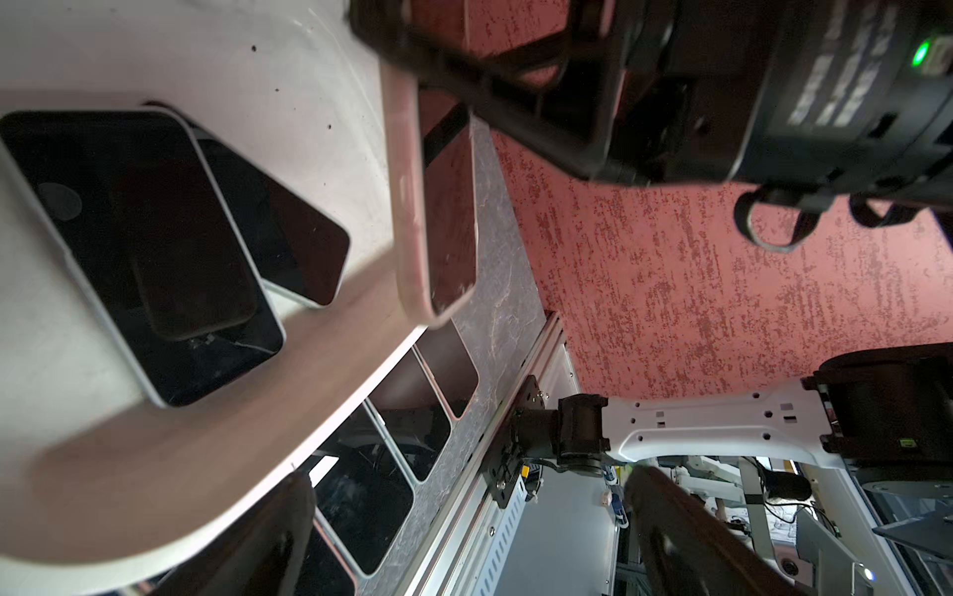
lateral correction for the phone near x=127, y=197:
left
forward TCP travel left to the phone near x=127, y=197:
11 centimetres
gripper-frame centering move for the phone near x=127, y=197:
left 18 centimetres, then up 5 centimetres
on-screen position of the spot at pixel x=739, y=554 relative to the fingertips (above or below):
below
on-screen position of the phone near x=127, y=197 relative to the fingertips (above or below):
above
